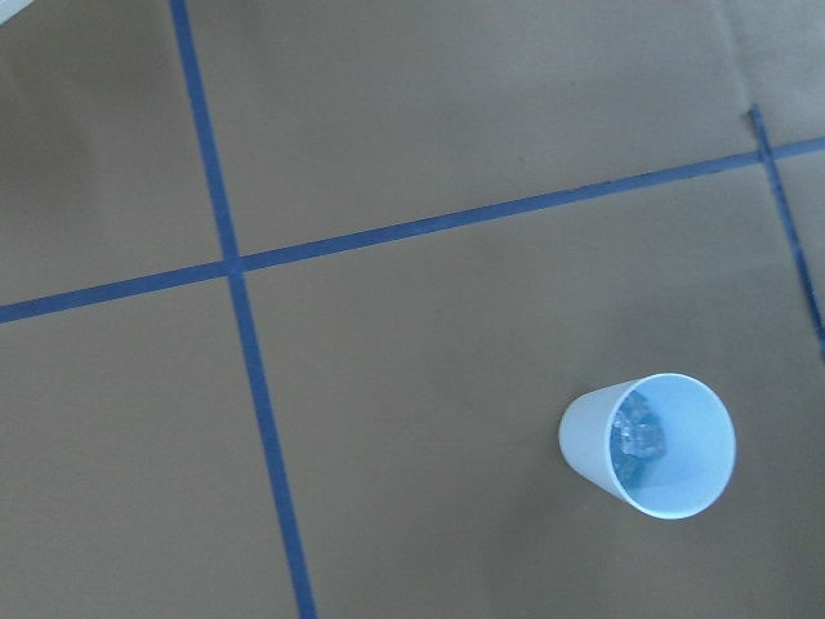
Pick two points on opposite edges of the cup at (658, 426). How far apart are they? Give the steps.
Physical span ≈ 7.7 cm
Edges: (618, 496), (687, 377)
Span in pixels = √((687 − 618)² + (496 − 377)²) = 138 px
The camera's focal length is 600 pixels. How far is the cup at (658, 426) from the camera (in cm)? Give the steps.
Distance from the camera = focal length × physical span / span in pixels = 600 × 7.7 / 138 = 33.5 cm
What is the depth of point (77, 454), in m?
0.344
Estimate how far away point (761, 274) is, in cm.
44.3
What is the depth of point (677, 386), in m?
0.344
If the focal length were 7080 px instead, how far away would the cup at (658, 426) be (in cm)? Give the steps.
Distance from the camera = focal length × physical span / span in pixels = 7080 × 7.7 / 138 = 395.0 cm
